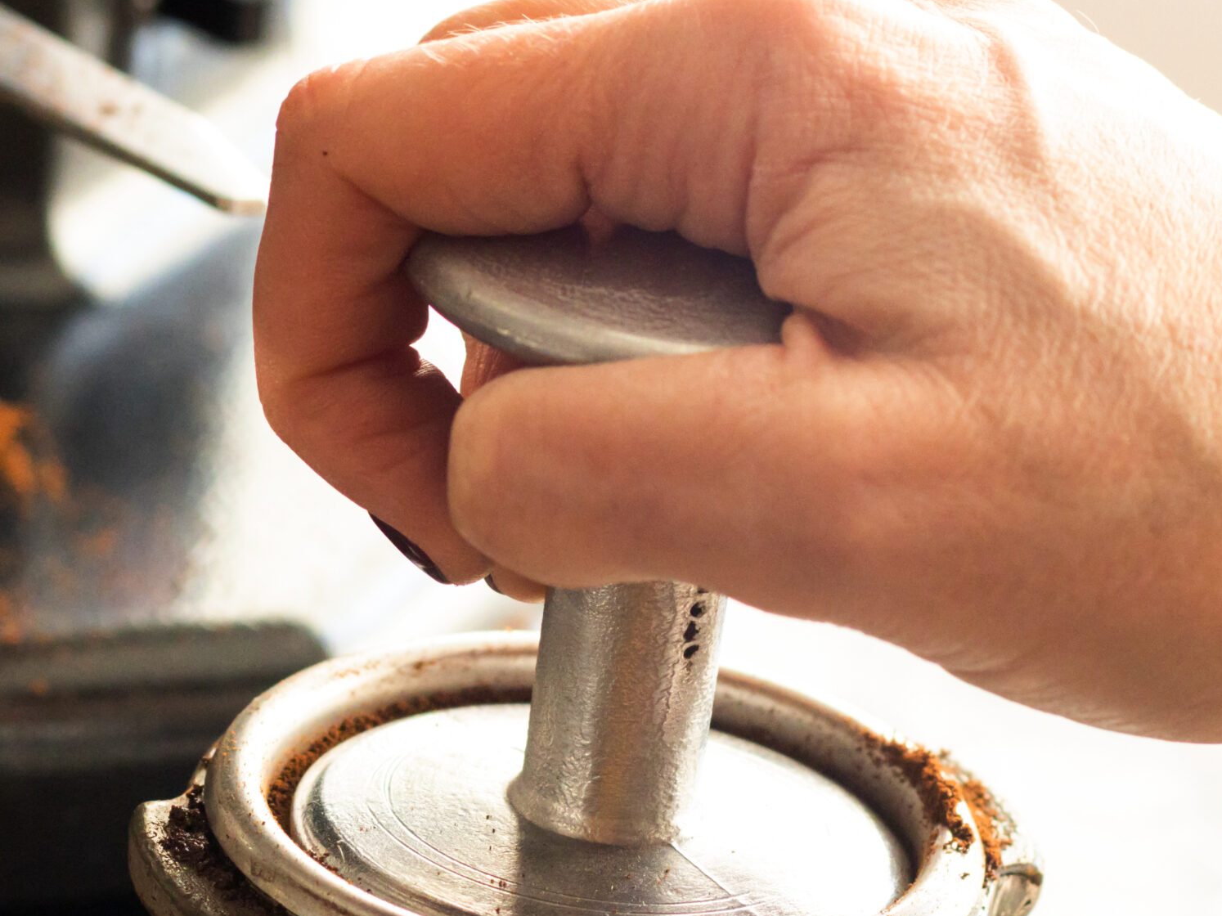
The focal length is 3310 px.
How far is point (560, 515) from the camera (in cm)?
26.6
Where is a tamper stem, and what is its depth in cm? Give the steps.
Position in the image: (620, 711)
Endpoints: (586, 840), (653, 582)
Size in the image = √((653 − 586)² + (840 − 582)²) = 267 px
Physical size ≈ 2.4 cm
Depth = focal length × physical size / size in the image = 3310 × 2.4 / 267 = 29.8 cm
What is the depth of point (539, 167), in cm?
27.7
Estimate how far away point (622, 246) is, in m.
0.285
